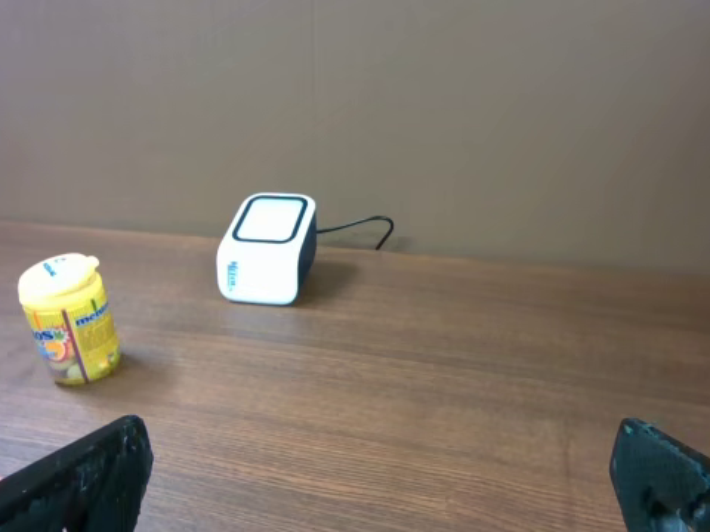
Depth-wise, the surface at 343,105 exceeds the surface at 644,483 by 51.7 cm.
The scene depth at the surface at 673,108 is 50.8 cm.
In this image, the depth of the surface at 465,368 is roughly 41.9 cm.
Of the surface at 157,488 and the surface at 474,235, the more remote from the camera is the surface at 474,235.
